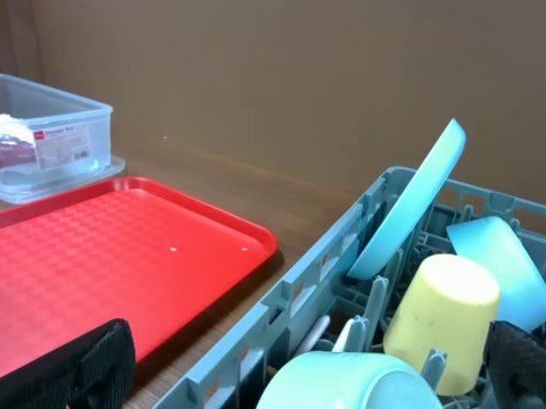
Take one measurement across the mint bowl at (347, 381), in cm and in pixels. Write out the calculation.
Real size ≈ 7.8 cm
Edges: (272, 380), (424, 380)
Apparent size = 424 − 272 = 152 px
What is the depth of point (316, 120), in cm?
65.1
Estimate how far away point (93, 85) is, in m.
0.847
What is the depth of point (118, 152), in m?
0.691
